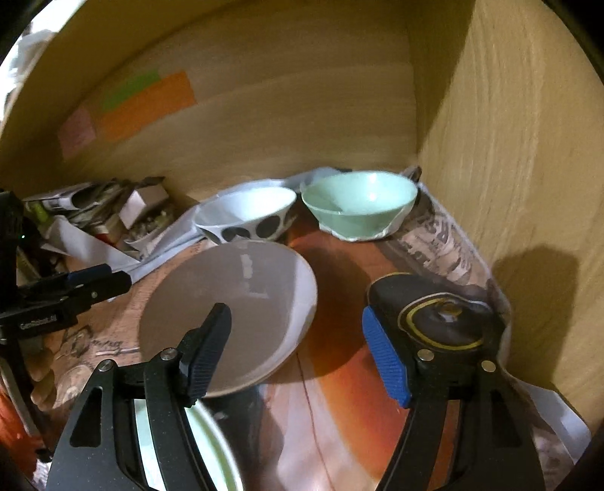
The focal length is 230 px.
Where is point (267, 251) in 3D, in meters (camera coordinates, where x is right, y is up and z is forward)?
(-0.027, -0.001, 0.220)

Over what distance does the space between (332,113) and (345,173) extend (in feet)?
0.307

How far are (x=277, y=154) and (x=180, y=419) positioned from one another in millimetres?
341

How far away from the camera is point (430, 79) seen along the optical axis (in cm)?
18.6

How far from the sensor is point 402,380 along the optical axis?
0.062m

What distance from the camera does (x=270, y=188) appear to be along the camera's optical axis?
13.85 inches

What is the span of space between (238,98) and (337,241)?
0.788 feet

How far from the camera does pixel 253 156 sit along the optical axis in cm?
33.3

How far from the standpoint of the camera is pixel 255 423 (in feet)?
0.452

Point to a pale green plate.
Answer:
(211, 445)

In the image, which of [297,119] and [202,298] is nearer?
[202,298]

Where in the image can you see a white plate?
(234,309)

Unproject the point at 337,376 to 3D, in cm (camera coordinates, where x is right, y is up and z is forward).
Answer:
(3.2, -9.6, 15.7)

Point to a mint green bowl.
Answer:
(358, 207)

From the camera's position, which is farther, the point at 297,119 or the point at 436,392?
the point at 297,119

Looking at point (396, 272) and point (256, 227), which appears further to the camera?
point (256, 227)

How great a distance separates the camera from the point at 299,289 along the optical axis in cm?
18.8

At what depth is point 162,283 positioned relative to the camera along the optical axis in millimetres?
202

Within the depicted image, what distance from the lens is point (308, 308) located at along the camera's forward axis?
157 millimetres

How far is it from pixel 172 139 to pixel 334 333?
1.185 feet
